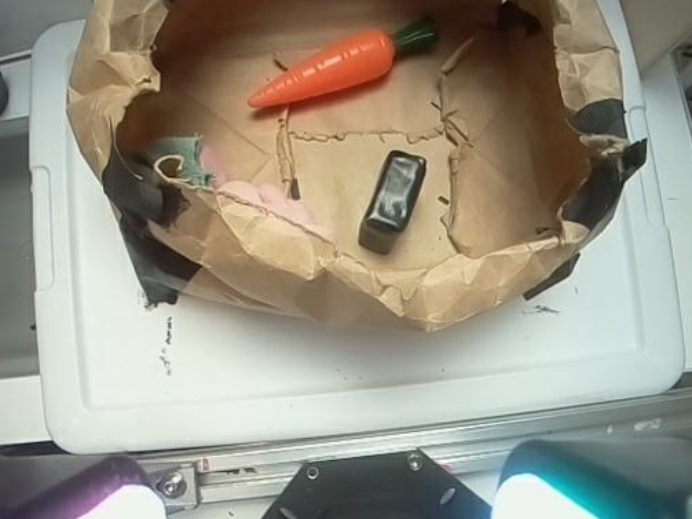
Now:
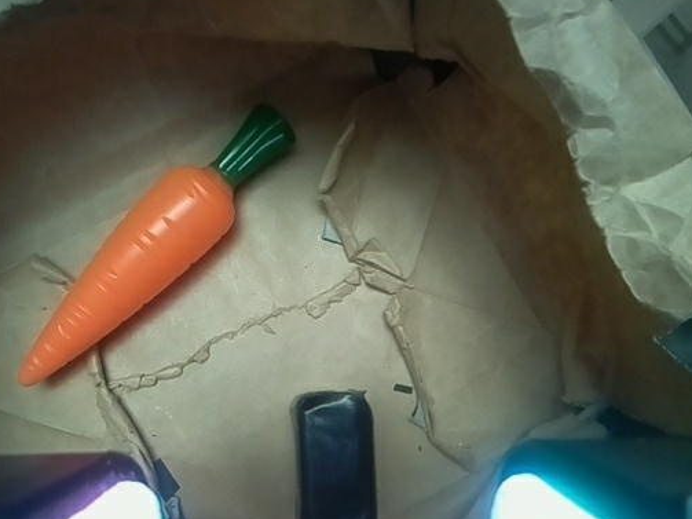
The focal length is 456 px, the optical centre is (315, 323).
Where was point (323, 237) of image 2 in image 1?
[432, 102]
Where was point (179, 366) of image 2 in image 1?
[326, 137]
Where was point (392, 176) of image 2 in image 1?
[484, 83]
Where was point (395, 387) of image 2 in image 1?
[439, 197]
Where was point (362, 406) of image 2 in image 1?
[421, 169]
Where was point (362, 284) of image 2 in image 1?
[444, 134]
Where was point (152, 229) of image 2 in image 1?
[350, 51]
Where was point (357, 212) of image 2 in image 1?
[456, 94]
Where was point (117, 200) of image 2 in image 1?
[330, 40]
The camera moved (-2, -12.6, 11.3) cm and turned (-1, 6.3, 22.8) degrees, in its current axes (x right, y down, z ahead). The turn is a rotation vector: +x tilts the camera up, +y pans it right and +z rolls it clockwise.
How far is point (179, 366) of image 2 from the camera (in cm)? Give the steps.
Same point in image 1: (326, 137)
Lens distortion: small
With the camera's turn undone = (326, 137) rotated by (1, -6.3, -22.8) degrees = (201, 146)
Shift in y = 146 - 366 = -220 px
Pixels from centre = 146 - 323 = -177 px
Depth = (focal length * move down - pixels from centre * move ahead) / shift = (456 * (-12.6) - (-177) * 11.3) / (-220) = (-5745.6 - (-2000.1)) / (-220) = -3745.5 / (-220) = 17.0 cm
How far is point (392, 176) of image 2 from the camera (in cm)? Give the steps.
Same point in image 1: (484, 83)
Lens distortion: too large to triangulate
Depth: about 17.2 cm
